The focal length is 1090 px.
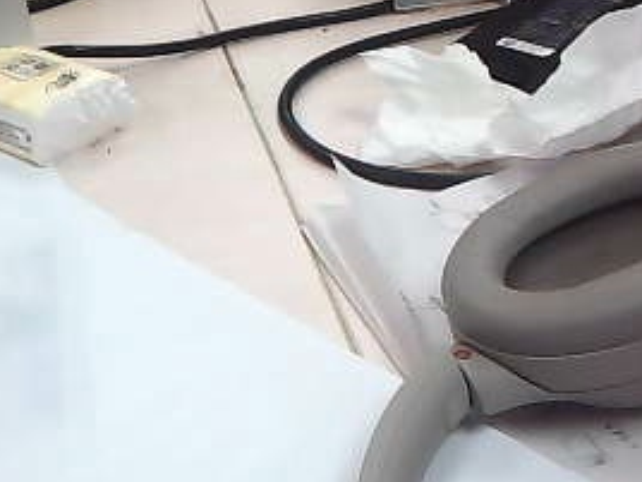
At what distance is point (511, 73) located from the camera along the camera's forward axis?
1.621ft

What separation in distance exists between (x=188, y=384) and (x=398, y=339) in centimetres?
7.2

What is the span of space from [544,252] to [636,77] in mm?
111

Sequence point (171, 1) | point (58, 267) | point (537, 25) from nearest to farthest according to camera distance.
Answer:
point (58, 267)
point (537, 25)
point (171, 1)

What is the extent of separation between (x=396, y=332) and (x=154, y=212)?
12.7 cm

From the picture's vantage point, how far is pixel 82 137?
487 millimetres

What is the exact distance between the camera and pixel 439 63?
19.24 inches

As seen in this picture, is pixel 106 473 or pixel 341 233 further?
pixel 341 233

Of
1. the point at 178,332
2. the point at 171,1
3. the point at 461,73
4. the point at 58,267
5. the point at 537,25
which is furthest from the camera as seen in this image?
the point at 171,1

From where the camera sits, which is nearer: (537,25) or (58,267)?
(58,267)

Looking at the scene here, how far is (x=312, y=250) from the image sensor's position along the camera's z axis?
0.418m

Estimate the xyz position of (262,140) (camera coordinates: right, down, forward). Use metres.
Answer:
(-0.027, -0.046, 0.498)

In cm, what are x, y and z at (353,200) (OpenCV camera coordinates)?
(1.2, -1.6, 42.2)

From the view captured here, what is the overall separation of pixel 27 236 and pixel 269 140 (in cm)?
12.4

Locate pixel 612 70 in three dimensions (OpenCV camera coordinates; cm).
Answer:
(11.3, -6.7, 43.7)

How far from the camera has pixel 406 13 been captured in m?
0.626

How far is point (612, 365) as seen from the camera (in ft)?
0.976

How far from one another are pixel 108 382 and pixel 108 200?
0.399 ft

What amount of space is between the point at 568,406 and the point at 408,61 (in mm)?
210

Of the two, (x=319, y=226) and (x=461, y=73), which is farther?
(x=461, y=73)

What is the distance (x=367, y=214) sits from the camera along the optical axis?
1.363 feet

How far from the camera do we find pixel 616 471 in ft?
1.025

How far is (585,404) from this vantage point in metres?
0.313
